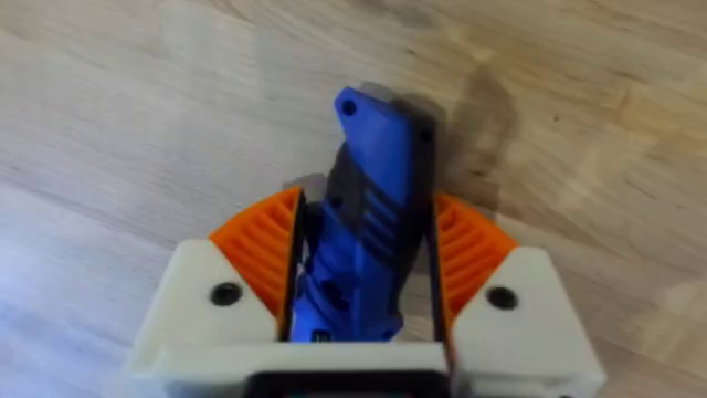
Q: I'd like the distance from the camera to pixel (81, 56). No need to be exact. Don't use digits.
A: nine inches
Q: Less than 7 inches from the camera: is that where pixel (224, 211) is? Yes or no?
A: no
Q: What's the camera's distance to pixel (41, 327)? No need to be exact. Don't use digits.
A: eleven inches
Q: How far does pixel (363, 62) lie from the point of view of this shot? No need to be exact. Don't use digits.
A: eight inches
